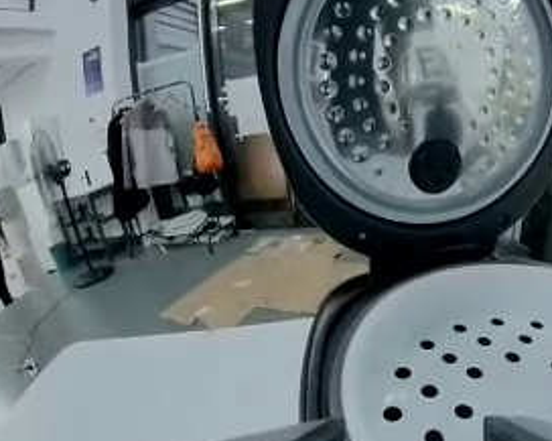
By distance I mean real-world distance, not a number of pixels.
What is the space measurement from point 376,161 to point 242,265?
2.438m

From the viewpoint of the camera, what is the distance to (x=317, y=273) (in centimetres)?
220.9

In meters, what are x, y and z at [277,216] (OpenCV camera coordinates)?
(0.008, -0.042, 3.273)

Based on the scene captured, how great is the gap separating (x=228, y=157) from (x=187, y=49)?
1153 mm

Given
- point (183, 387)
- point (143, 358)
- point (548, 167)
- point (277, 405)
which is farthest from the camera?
point (143, 358)

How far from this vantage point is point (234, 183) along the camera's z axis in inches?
131.94

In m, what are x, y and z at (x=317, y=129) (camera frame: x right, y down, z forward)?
(0.026, -0.063, 0.214)

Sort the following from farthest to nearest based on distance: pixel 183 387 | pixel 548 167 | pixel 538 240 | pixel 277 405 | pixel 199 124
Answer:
pixel 199 124 > pixel 538 240 > pixel 183 387 > pixel 277 405 > pixel 548 167

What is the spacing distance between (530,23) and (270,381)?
478mm

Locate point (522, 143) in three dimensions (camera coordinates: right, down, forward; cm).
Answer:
(20.3, -7.8, 20.6)

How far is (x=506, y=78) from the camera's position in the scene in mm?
191

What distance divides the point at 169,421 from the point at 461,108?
1.540 ft

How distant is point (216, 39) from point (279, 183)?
59.36 inches

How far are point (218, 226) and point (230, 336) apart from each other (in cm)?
277.6

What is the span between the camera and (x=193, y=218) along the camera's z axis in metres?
3.372

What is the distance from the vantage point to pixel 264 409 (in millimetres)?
341

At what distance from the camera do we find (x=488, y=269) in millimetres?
195

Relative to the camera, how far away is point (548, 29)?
0.165 meters

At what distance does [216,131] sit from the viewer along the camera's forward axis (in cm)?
318.9

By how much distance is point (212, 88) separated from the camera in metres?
3.079

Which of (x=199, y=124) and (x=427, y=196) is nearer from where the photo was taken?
(x=427, y=196)

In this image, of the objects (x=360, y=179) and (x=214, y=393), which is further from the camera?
(x=214, y=393)

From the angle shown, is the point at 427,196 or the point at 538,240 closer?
the point at 427,196
